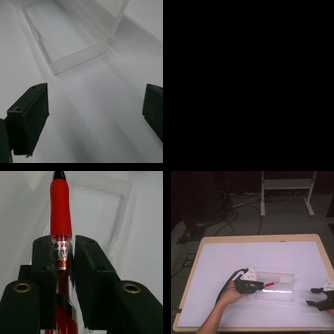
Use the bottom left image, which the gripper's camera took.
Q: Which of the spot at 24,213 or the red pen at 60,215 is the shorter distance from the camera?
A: It's the red pen at 60,215.
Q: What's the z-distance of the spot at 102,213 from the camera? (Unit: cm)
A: Its depth is about 23.2 centimeters.
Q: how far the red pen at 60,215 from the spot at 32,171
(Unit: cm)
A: Around 10.4 centimeters.
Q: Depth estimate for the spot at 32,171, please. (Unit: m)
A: Close to 0.188 meters.
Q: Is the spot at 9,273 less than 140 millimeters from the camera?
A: No.
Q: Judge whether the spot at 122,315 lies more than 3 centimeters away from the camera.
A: Yes.
